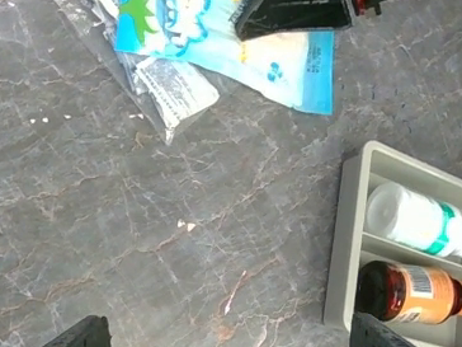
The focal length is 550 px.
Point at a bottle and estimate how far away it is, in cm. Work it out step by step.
Position in the image: (410, 220)
Endpoints: (416, 249), (434, 199)
Apparent span = √((434 - 416)² + (249 - 199)²) = 53 px
Actual span ≈ 4.0 cm
Distance = focal length × actual span / apparent span = 550 × 4.0 / 53 = 41.5 cm
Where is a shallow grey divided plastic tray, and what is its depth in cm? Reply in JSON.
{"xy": [377, 167], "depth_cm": 42.2}
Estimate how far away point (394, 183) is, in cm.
40.7
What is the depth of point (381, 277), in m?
0.394
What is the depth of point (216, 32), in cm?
36.8
